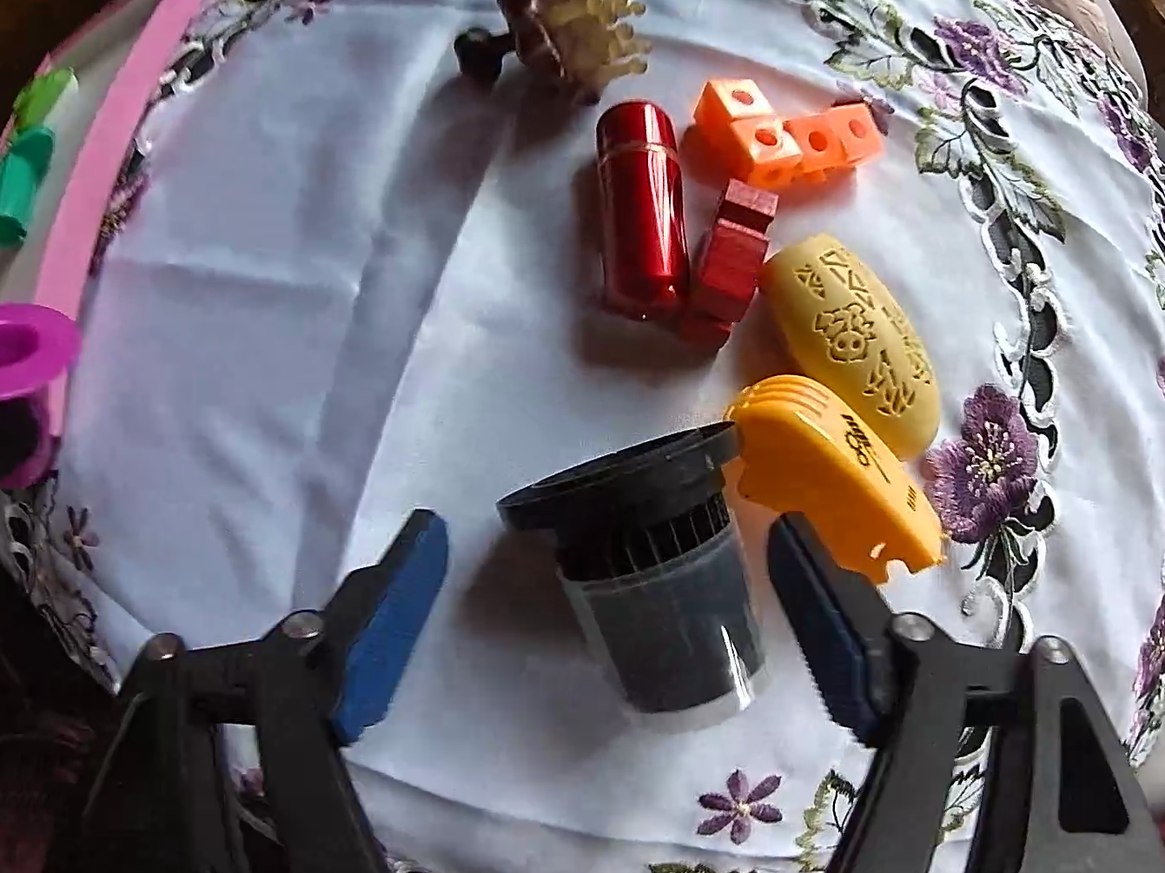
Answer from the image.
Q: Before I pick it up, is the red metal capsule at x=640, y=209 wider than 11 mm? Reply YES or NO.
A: YES.
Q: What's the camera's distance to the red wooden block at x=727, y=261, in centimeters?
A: 13.5 cm.
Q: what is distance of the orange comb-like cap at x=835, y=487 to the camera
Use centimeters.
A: 11.9 cm.
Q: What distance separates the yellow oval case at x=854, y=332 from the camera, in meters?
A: 0.136 m.
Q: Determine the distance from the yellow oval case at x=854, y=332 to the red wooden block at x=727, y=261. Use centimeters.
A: 4.1 cm.
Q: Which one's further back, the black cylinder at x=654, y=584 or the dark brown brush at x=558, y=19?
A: The dark brown brush.
